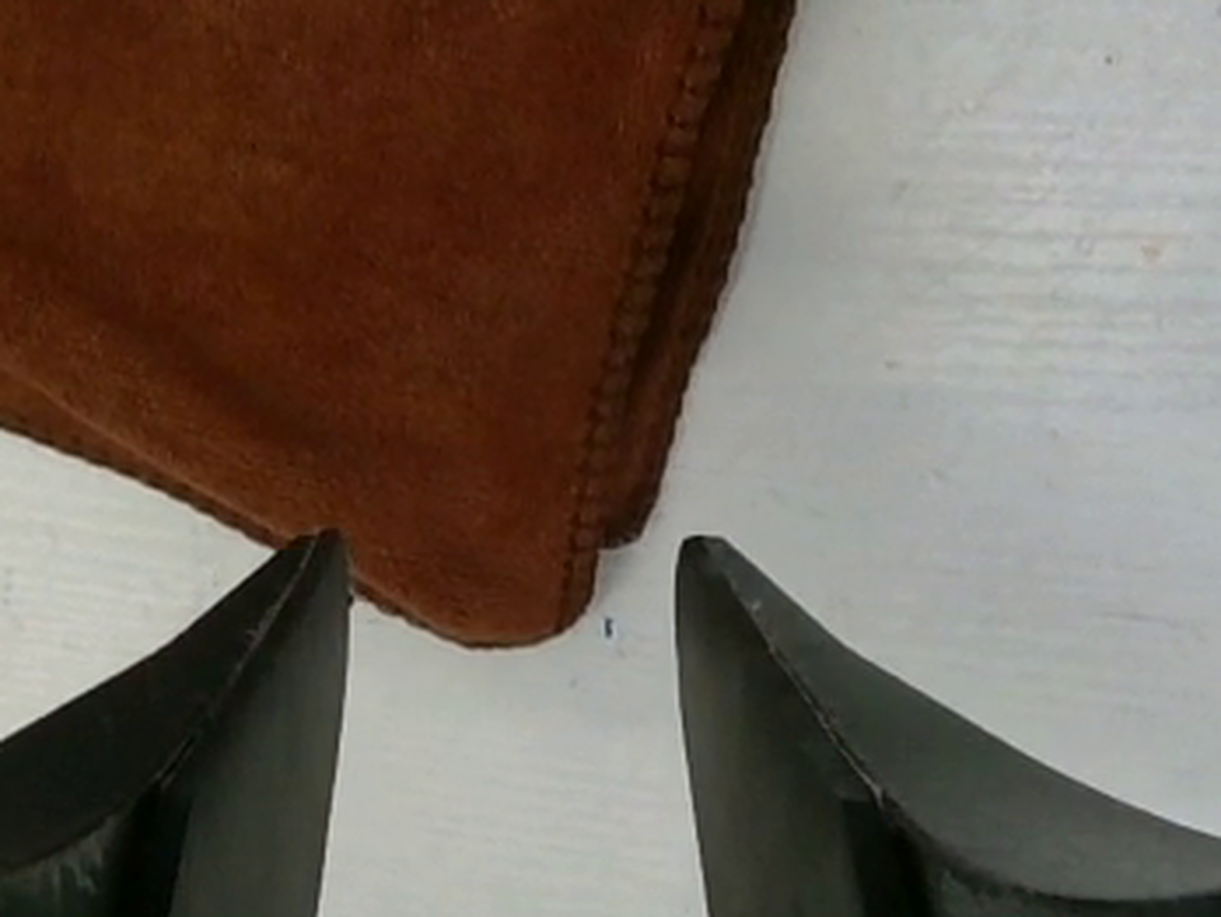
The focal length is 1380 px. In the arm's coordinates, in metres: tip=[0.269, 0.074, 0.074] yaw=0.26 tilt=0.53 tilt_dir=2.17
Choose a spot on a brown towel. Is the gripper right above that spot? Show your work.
Brown towel: at (155, 5)
Where the gripper would land: (583, 392)
Offset right in the picture ≈ -0.062 m
Offset up in the picture ≈ 0.053 m
Picture right, in the arm's axes = (cos(yaw), sin(yaw)) = (cos(0.26), sin(0.26)) = (0.966, 0.257)
Picture up, in the arm's axes = (-sin(yaw), cos(yaw)) = (-0.257, 0.966)
Move = offset right · picture right + offset up · picture up = -0.062 · (0.966, 0.257) + 0.053 · (-0.257, 0.966) = (-0.074, 0.035) m
Target = tip + move = (0.269, 0.074) + (-0.074, 0.035) = (0.195, 0.109) m
Distance to move = √((-0.074)² + 0.035²) = 0.082 m
Lined up (within 0.02 m)? 0.082 ≥ 0.02, so no
